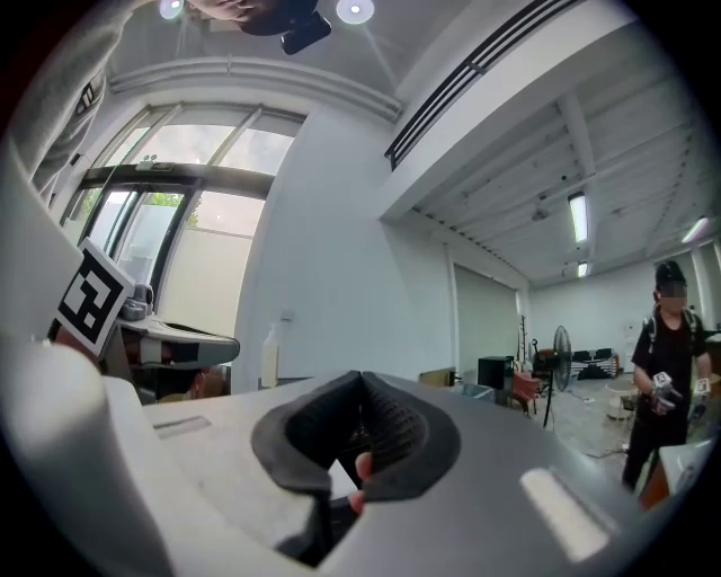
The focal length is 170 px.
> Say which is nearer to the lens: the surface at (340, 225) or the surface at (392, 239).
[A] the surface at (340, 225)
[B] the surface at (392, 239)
A
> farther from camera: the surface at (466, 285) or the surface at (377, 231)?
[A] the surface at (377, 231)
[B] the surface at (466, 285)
B
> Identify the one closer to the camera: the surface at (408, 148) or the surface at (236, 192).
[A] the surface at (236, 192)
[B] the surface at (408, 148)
A
